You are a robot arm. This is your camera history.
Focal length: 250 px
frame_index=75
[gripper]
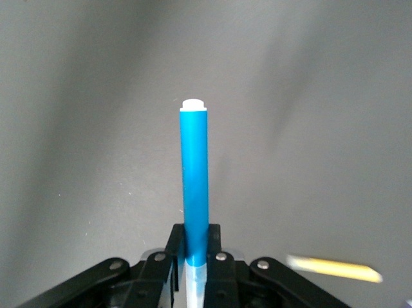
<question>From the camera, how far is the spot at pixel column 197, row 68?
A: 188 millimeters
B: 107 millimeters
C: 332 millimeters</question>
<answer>C</answer>
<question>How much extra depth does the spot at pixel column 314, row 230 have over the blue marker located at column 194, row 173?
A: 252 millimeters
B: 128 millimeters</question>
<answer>A</answer>
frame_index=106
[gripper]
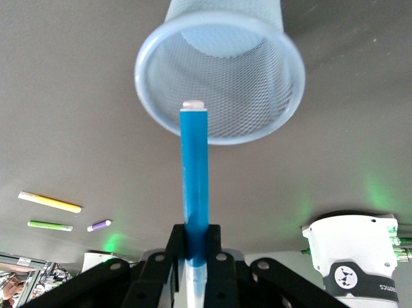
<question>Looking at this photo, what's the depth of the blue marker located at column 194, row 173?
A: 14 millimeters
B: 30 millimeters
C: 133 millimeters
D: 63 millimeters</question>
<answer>C</answer>
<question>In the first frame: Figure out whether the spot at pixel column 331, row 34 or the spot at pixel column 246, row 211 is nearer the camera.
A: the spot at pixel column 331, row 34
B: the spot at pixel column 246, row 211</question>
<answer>A</answer>
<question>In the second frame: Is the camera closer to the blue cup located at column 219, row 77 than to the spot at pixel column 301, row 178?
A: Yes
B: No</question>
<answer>A</answer>
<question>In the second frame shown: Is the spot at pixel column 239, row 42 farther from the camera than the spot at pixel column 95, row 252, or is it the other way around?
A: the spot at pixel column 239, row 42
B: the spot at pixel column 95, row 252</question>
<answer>B</answer>
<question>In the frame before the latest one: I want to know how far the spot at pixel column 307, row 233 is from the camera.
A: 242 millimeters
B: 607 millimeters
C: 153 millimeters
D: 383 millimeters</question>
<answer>D</answer>
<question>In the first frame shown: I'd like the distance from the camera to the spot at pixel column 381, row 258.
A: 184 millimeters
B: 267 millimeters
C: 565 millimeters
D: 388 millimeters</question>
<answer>D</answer>
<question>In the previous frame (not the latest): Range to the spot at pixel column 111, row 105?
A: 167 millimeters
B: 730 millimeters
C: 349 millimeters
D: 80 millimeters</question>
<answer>C</answer>
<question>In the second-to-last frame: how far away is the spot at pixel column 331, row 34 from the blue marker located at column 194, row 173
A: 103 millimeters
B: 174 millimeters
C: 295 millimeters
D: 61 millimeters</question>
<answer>C</answer>
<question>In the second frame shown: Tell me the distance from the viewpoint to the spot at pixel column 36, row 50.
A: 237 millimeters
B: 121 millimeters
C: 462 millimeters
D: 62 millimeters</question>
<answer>A</answer>
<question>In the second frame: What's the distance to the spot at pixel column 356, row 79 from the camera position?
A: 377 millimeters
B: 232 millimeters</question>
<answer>B</answer>
